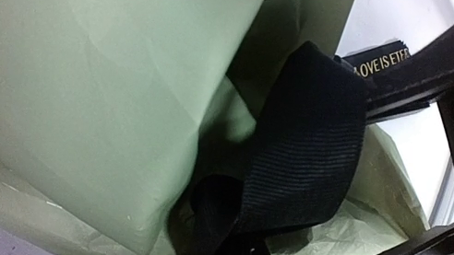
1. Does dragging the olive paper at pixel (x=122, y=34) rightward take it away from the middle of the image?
no
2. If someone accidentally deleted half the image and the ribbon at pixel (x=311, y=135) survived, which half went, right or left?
left
